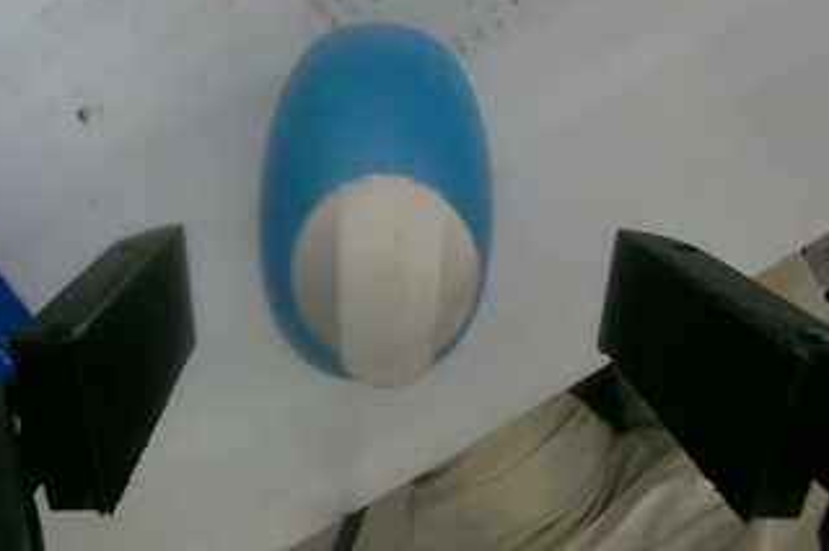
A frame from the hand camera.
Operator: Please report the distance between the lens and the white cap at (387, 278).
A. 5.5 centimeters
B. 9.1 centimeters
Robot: B
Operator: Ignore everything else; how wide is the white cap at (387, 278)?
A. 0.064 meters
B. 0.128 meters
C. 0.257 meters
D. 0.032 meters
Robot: D
